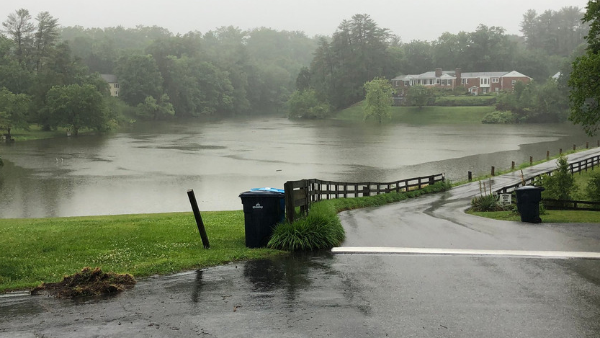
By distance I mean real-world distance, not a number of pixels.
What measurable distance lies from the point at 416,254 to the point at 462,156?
4812cm

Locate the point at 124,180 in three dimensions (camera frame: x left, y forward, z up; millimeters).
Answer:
(12923, 41219, -852)

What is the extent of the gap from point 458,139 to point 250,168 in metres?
41.7

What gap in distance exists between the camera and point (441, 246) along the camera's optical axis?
1253 centimetres

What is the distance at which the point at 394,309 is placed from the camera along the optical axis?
766cm

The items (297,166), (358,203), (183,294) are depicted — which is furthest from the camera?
(297,166)

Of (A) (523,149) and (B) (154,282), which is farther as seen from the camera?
(A) (523,149)

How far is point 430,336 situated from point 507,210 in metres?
16.4

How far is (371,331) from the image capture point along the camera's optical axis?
6.81 m

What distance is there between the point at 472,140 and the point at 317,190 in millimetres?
62348

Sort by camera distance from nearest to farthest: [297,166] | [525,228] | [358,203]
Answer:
[525,228] < [358,203] < [297,166]

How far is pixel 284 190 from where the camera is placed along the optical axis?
12227 millimetres

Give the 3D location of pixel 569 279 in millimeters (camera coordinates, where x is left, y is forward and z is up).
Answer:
(-4386, 9330, -1793)

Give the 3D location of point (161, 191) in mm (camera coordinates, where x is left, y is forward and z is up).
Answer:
(8952, 36213, -1445)

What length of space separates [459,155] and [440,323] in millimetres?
53858

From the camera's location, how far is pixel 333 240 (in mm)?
12076

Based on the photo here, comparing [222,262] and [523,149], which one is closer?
[222,262]

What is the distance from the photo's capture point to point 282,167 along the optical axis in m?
48.9

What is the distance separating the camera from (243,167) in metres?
49.3

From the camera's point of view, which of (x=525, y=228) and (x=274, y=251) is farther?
(x=525, y=228)

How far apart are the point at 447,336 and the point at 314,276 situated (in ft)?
10.5

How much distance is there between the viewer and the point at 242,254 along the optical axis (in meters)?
11.1

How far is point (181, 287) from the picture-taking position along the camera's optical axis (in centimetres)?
871
